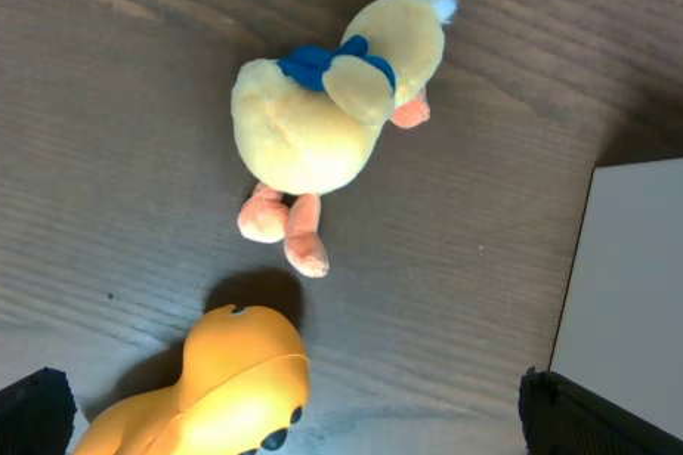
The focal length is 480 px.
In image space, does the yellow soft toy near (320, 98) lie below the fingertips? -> no
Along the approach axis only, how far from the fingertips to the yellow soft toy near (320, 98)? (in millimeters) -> 140
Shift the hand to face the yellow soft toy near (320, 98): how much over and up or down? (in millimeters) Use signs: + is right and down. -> (+12, -31)
